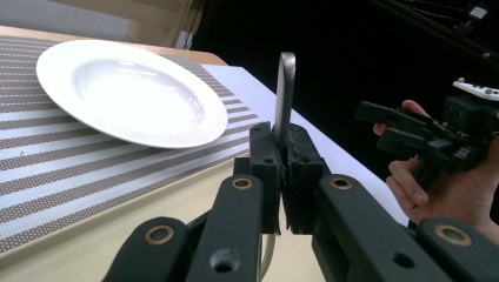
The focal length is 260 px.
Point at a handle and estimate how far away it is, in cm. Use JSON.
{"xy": [286, 88], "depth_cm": 8.4}
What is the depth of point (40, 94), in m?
0.27
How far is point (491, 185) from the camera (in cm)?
27.1
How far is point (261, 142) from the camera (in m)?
0.10
